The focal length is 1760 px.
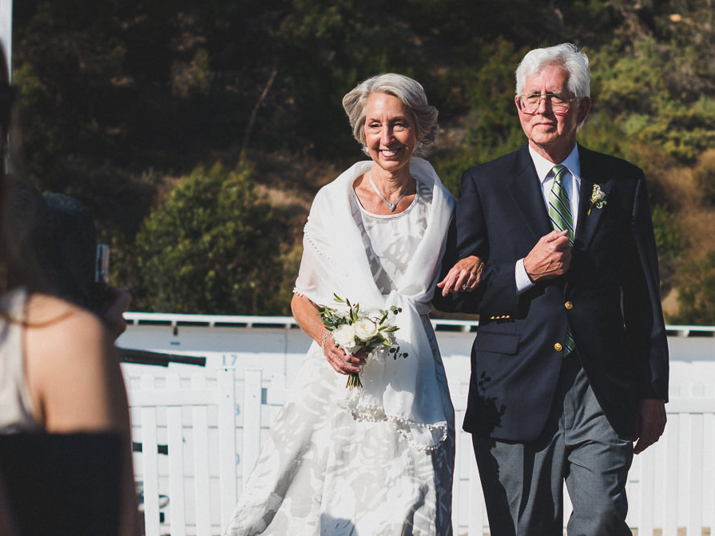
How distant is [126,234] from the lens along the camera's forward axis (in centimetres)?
3729

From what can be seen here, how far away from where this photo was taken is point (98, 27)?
41050 mm

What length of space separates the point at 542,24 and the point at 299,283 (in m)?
42.3

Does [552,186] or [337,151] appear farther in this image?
[337,151]

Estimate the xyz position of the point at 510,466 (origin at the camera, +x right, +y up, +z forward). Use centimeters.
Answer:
(50, -65, 569)

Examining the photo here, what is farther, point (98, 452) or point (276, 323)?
point (276, 323)

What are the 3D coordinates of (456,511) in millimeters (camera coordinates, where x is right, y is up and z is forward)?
(676, -1662, 11972)

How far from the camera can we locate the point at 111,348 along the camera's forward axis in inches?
80.2

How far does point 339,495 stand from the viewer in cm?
575

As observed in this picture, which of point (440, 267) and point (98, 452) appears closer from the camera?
point (98, 452)

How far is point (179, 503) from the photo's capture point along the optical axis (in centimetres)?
1166

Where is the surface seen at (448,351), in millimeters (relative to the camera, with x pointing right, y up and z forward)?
(1152, -1058, 22182)

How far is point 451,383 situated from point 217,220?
63.1 ft

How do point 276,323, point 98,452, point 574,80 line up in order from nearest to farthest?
point 98,452 → point 574,80 → point 276,323

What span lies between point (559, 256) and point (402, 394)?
0.70 metres

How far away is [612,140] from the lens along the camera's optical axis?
130 feet

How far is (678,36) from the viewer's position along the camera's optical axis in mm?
45428

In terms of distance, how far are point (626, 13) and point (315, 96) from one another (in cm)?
928

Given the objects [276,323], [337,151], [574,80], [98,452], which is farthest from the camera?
[337,151]

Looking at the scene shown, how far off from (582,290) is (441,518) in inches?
34.3

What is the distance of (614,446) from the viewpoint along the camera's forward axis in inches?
220

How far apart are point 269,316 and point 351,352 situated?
2346cm

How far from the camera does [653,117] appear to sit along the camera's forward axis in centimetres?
4252
